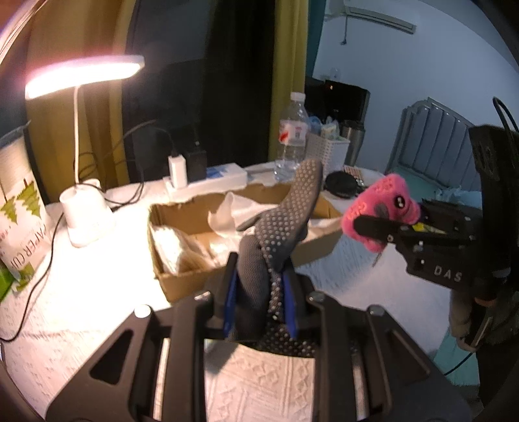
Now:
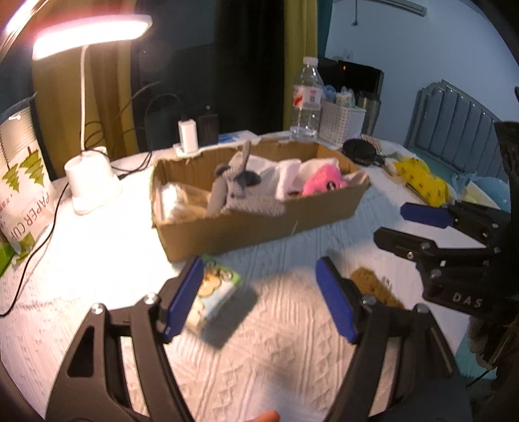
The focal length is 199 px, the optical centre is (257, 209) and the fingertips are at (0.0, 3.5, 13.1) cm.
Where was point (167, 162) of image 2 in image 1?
[160, 206]
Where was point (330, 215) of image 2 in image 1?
[309, 256]
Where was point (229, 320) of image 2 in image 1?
[223, 352]
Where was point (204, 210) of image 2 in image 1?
[198, 259]
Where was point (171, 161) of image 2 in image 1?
[164, 206]
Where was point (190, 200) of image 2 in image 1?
[185, 248]
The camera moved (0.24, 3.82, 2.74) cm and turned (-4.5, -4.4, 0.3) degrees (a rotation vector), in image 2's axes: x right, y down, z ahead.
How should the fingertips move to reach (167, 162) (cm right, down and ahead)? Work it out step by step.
Match in image 1: (160, 206)
Lens distortion: too large to triangulate
Depth: about 23.8 cm
Right of the camera: about -11.9 cm
Down from the camera: about -6.2 cm
From the fingertips = (right, down, depth) - fingertips = (-11.9, -6.2, 23.8) - (0.0, 3.5, 13.1) = (-11.9, -9.7, 10.7) cm
Between the fingers? no
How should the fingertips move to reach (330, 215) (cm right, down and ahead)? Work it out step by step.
Match in image 1: (309, 256)
Lens distortion: too large to triangulate
Depth: about 23.9 cm
Right of the camera: about 9.1 cm
Down from the camera: about 0.7 cm
From the fingertips = (right, down, depth) - fingertips = (9.1, 0.7, 23.9) - (0.0, 3.5, 13.1) = (9.1, -2.8, 10.8) cm
Between the fingers? no
